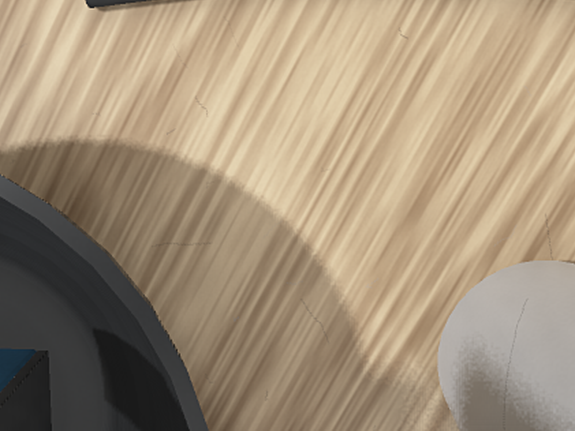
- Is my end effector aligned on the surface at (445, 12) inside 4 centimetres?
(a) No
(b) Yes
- (a) No
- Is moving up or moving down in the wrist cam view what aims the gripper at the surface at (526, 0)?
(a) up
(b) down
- (a) up
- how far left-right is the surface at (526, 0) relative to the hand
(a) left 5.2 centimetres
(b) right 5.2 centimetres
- (b) right 5.2 centimetres
